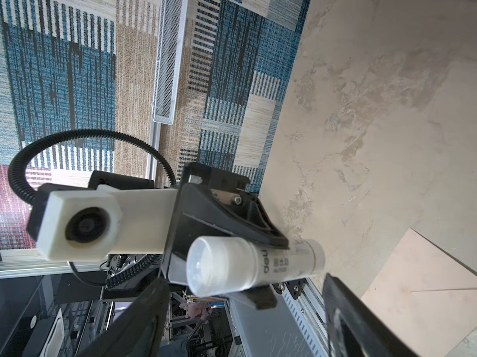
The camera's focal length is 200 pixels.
1. Give the position of the envelope in the camera frame (x right, y up, z forward), in centimeters.
25.9, -16.2, 29.1
